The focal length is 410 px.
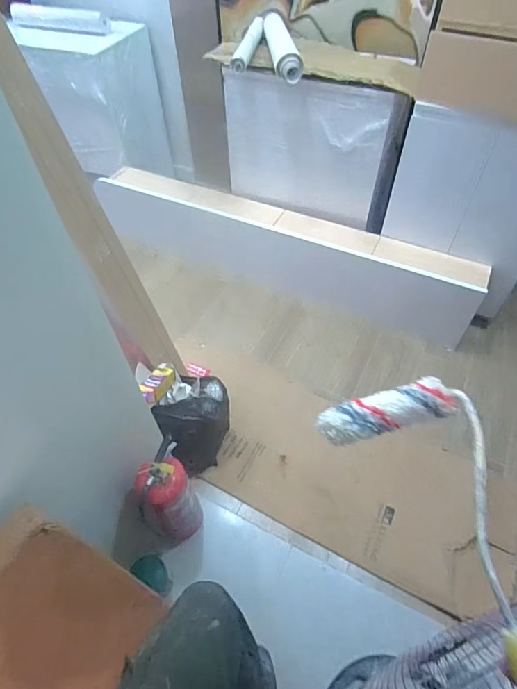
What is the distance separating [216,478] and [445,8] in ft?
5.636

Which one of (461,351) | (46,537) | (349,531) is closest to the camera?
(46,537)

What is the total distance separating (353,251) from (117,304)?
3.870ft

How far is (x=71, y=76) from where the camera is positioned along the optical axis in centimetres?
218.8

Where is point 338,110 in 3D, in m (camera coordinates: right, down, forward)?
(0.302, -0.890, 1.562)

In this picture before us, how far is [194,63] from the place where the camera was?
7.830 ft

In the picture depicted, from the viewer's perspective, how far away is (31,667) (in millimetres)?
716

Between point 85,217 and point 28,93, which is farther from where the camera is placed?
point 85,217

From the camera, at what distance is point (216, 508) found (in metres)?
1.447

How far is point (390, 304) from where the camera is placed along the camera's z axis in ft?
6.537

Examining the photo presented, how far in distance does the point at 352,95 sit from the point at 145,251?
136.9cm

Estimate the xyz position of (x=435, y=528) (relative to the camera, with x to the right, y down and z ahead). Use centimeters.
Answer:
(61.2, 63.8, 142.4)

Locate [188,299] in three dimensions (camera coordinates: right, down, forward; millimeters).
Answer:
(-407, -266, 2402)

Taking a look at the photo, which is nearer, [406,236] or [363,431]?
[363,431]

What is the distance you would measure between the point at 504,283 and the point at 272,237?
3.673 ft

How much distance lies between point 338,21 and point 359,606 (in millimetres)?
2222

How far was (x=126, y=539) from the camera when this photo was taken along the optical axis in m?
1.319

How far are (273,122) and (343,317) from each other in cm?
92.4

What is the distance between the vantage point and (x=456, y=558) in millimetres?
1368

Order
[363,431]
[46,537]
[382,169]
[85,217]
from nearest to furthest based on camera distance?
1. [363,431]
2. [46,537]
3. [85,217]
4. [382,169]

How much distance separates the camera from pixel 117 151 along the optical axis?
2.342 metres

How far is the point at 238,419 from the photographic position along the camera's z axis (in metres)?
1.707

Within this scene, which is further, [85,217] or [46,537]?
[85,217]
